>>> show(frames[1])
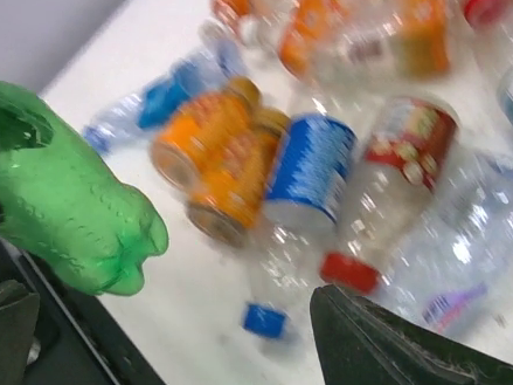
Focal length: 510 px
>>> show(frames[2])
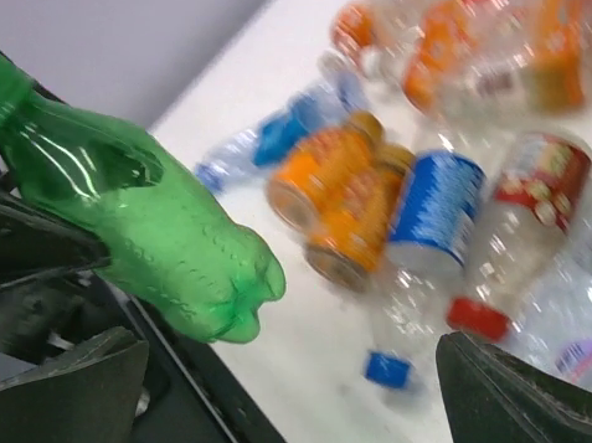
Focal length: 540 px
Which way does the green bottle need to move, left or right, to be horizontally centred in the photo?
right
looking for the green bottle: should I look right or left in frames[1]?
left
